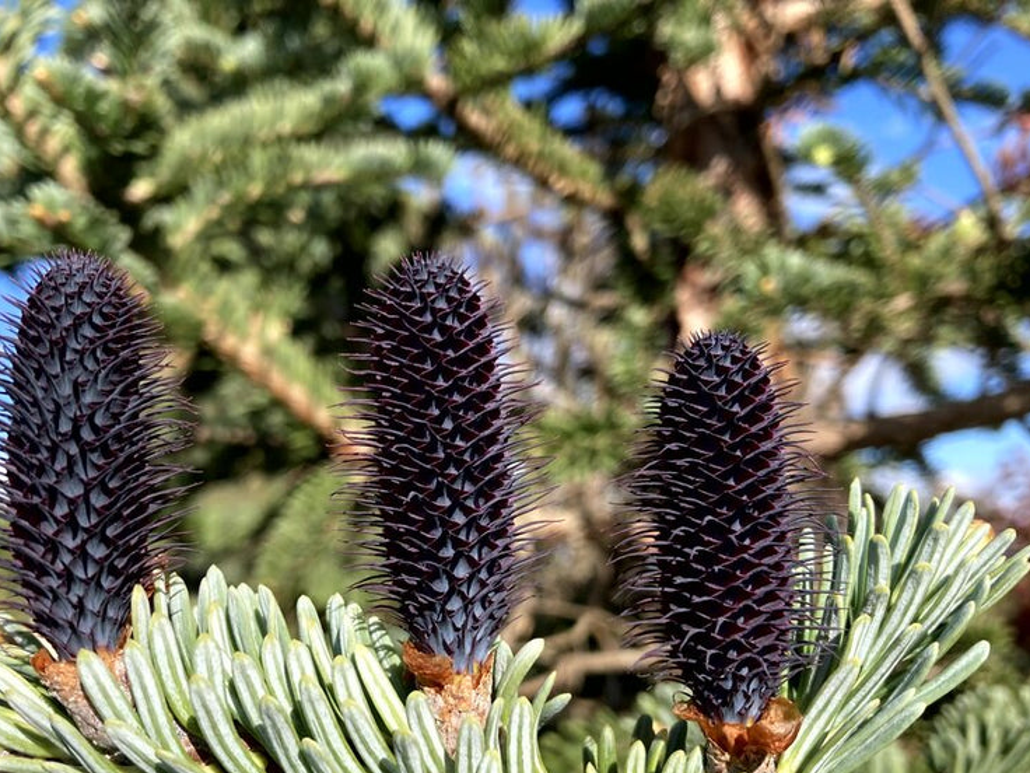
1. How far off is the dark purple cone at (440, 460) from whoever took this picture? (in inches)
Around 6.2 inches.
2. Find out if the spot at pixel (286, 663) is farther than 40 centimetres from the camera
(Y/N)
N.
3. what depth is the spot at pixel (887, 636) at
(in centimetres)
Around 17.3 centimetres.
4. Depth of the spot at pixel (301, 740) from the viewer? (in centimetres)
Around 15.8 centimetres.
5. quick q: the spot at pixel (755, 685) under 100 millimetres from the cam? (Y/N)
N.
